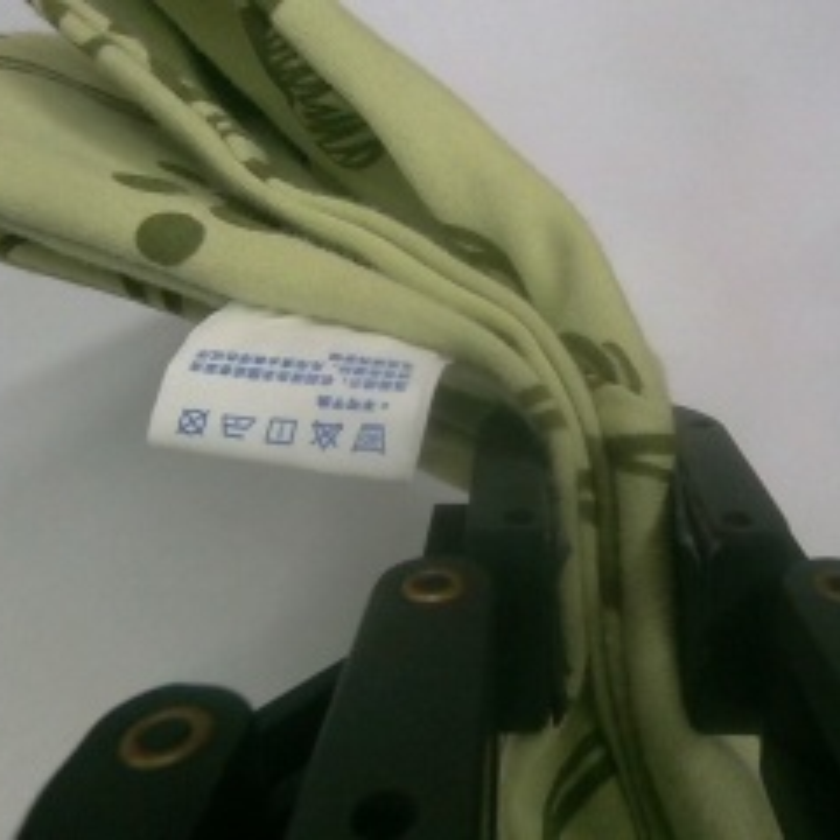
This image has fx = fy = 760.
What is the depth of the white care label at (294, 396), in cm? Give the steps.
True size: about 1.6 cm
Opposite edges: (284, 462), (307, 324)
Size in pixels = sqrt((307 - 284)^2 + (462 - 324)^2) = 140 px
Distance = focal length * true size / size in pixels = 760 * 1.6 / 140 = 8.7 cm
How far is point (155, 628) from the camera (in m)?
0.20
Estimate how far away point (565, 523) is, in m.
0.09
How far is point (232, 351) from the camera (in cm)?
8.4
